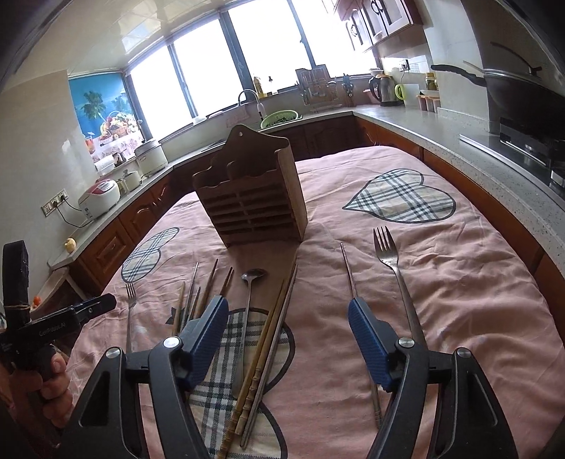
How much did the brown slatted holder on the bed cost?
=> I can't tell its price from the photo.
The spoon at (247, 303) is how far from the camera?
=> 25 cm
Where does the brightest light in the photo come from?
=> The windows at the back
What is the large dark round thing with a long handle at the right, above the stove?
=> A wok or frying pan
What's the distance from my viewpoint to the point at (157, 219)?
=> 138 cm
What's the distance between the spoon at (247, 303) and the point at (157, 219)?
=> 146 cm
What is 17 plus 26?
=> 43
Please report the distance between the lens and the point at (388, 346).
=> 7 cm
